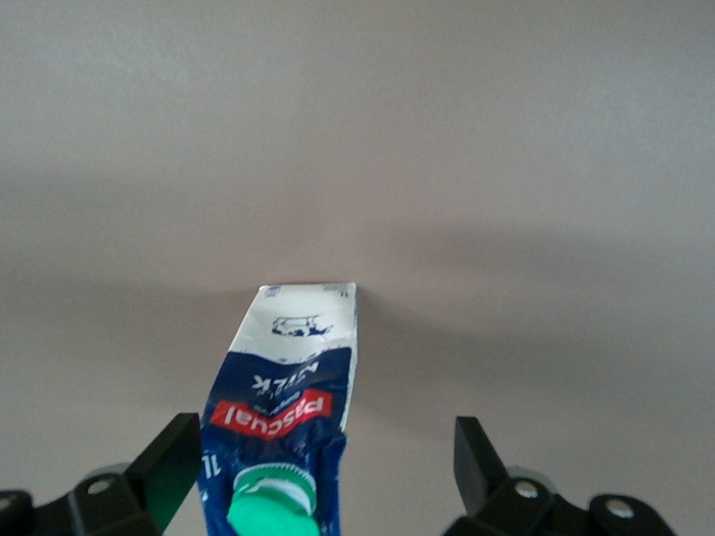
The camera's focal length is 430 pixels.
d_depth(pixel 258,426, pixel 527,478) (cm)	7
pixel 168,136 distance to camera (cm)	31
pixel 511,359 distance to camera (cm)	35
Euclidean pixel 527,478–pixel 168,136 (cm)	30
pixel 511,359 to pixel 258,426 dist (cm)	24
